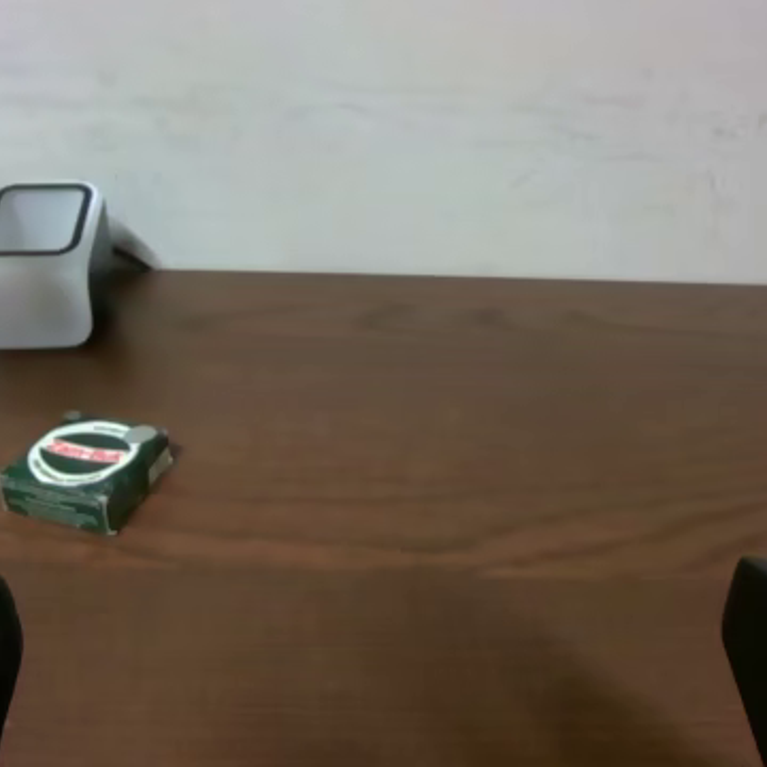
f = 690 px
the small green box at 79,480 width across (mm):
67
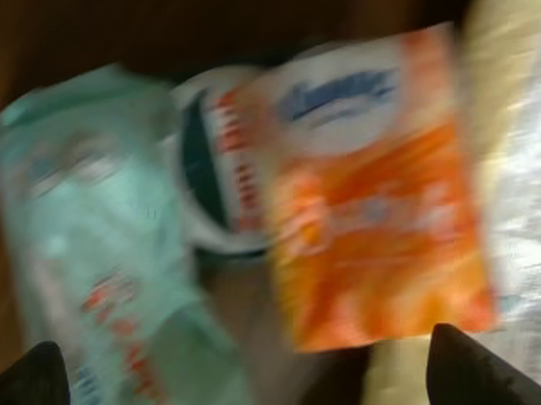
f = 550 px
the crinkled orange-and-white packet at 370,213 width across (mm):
48
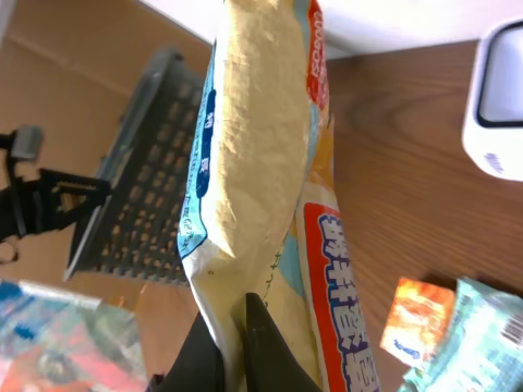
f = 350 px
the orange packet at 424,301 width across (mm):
49
